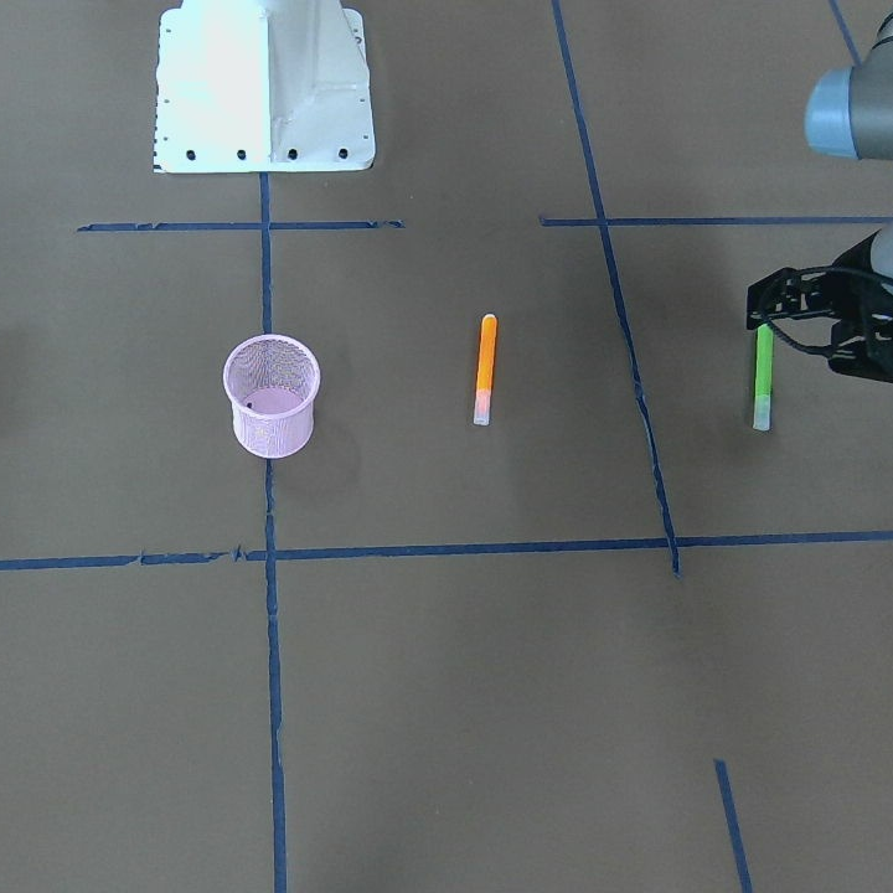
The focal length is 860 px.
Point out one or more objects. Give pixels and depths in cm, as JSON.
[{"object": "orange highlighter pen", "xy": [486, 370], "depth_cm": 92.1}]
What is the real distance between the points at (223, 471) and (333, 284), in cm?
25.6
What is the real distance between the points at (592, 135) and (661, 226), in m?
0.151
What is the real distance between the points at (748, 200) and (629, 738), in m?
0.672
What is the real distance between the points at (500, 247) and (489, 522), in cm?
34.6
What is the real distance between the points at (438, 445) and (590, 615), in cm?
22.5
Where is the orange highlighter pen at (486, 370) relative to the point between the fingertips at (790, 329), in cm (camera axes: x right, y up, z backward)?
-31.4, -4.1, -2.3
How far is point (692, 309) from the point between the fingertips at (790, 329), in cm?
10.9
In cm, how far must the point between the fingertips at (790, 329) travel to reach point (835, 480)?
16.4
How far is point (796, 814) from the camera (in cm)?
75.6
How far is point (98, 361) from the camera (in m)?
0.918
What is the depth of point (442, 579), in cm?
83.5
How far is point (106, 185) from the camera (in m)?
1.012
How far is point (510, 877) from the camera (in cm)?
72.8
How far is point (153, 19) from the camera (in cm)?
111.9
